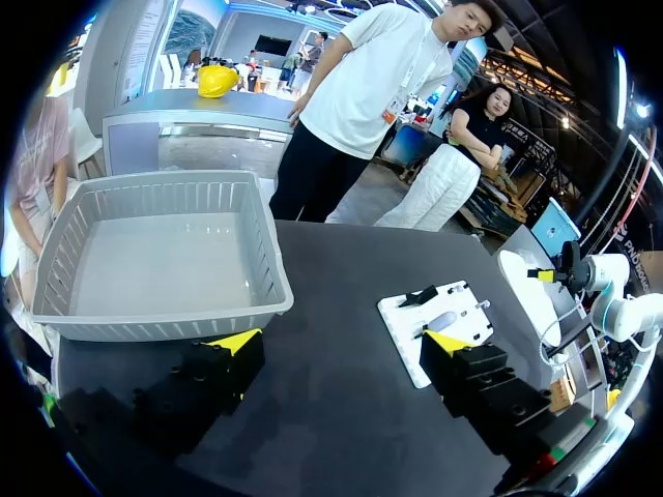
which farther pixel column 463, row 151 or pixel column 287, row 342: pixel column 463, row 151
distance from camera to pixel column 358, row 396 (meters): 0.217
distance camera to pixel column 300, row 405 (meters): 0.189
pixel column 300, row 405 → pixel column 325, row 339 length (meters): 0.090
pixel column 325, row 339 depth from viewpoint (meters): 0.254
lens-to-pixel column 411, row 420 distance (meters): 0.212
